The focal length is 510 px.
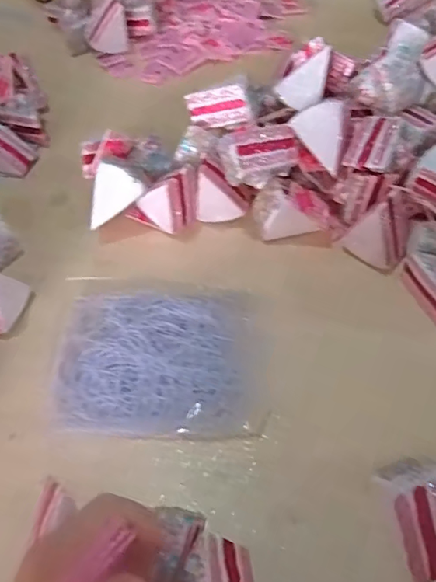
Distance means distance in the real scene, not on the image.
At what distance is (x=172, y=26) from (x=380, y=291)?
0.672m

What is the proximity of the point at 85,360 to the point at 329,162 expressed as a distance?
1.150 feet

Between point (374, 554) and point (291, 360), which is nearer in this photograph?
point (374, 554)

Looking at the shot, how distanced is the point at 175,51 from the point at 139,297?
0.526 m

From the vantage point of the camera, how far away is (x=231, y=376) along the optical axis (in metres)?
0.541

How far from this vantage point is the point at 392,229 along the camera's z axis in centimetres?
58.5

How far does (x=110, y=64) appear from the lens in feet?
2.983

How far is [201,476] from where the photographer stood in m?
0.506

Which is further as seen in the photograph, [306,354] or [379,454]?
[306,354]

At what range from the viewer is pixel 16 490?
1.718 ft

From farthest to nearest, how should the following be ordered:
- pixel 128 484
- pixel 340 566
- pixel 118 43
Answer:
pixel 118 43, pixel 128 484, pixel 340 566

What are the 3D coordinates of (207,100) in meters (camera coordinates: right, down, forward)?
(-0.014, -0.254, 0.669)

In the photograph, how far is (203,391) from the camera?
53.3 cm

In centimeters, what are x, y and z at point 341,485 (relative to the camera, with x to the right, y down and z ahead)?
(11.8, 18.3, 49.6)

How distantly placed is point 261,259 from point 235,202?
0.262 feet

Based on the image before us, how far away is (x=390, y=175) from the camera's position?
589 millimetres

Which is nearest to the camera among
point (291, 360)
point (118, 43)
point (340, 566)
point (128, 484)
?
point (340, 566)

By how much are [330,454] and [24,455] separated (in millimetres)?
304

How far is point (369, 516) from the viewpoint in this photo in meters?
0.480

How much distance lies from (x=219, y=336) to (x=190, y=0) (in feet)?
2.585

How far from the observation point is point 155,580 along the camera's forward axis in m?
0.361

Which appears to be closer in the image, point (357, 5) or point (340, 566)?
point (340, 566)

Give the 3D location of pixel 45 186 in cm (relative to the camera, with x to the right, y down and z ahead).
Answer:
(-25.3, -15.6, 76.1)
